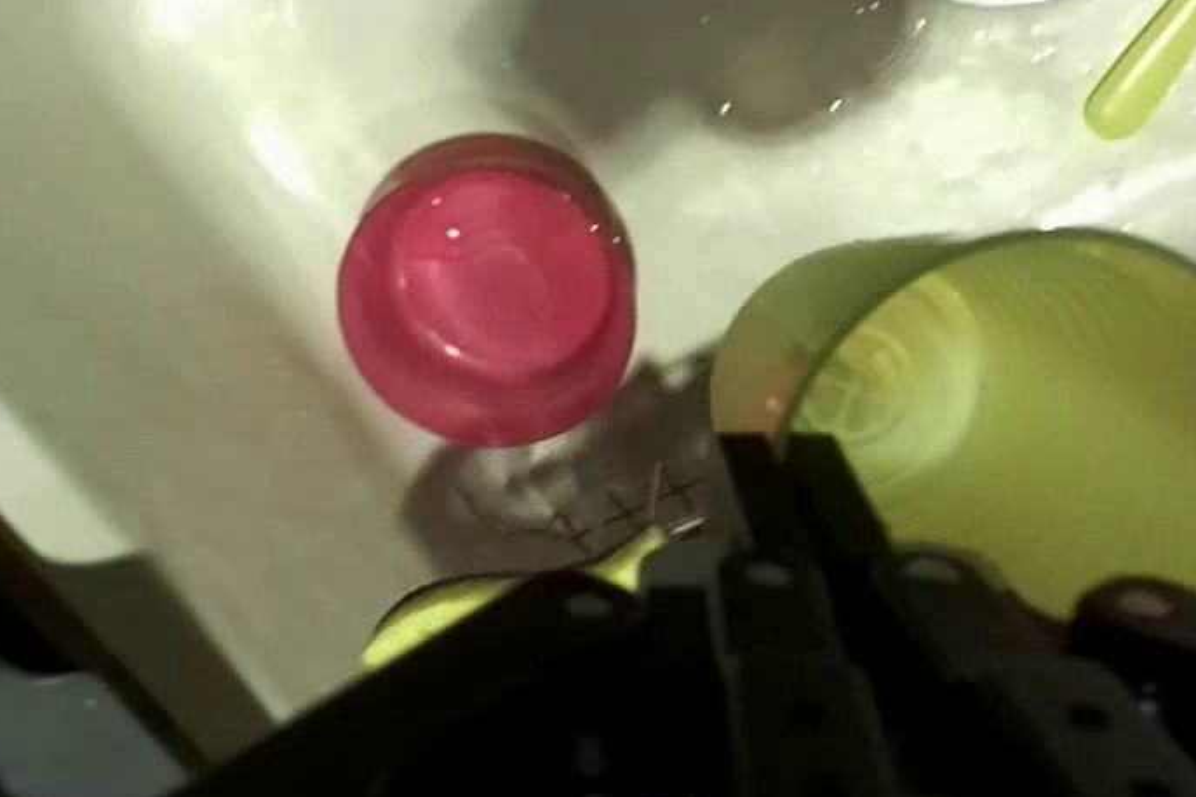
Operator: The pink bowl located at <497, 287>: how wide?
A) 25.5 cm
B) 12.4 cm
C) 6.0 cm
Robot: B
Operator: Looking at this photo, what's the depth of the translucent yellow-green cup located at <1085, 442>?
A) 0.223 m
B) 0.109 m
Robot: A
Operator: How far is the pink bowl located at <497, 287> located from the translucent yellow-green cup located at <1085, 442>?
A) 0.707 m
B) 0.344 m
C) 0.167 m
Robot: B
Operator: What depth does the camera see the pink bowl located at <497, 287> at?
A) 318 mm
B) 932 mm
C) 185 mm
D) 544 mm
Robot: D
